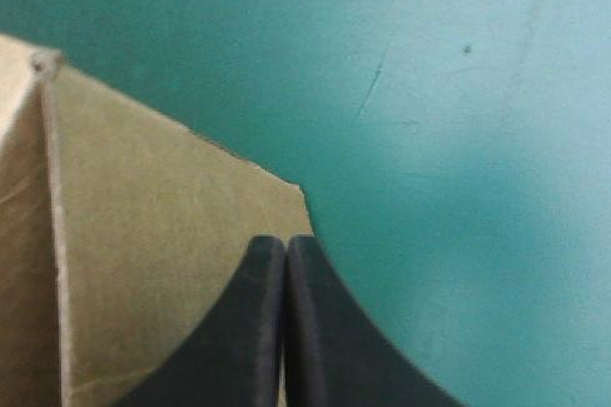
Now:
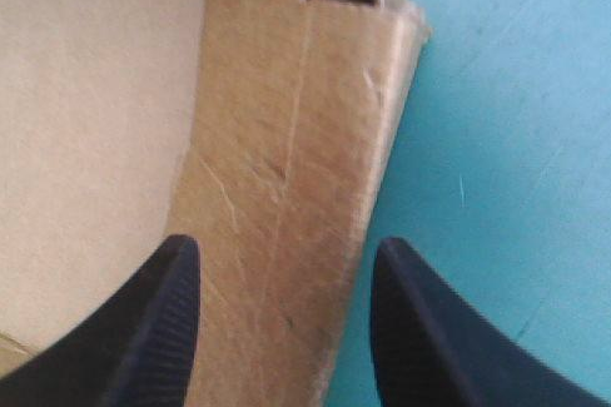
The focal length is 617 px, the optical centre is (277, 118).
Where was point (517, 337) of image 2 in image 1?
[376, 77]
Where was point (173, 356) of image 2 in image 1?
on the gripper
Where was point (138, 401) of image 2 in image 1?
on the gripper
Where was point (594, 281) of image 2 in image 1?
[423, 15]
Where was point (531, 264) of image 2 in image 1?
[375, 16]
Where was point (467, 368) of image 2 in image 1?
on the gripper
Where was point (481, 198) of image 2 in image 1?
out of view
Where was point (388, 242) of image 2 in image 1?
on the gripper
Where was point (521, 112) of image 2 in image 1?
out of view
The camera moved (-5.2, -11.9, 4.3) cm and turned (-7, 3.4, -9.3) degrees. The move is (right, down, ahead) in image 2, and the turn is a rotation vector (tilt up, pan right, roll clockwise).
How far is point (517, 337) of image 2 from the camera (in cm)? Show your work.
Match in image 1: (376, 77)
Lens distortion: small
With the camera's turn undone = (376, 77) rotated by (7, -3.4, 9.3) degrees = (351, 15)
Disparity in y = 15 − 337 = -322 px
Pixels from centre = 15 − 118 = -103 px
Depth = (focal length × move down − pixels from centre × move ahead) / disparity = (617 × (-11.9) − (-103) × 4.3) / (-322) = (-7342.3 − (-442.9)) / (-322) = -6899.4 / (-322) = 21.4 cm
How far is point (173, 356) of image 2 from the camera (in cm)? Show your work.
Match in image 1: it moves with the camera, so can't triangulate
Depth by eye ≈ 9.9 cm
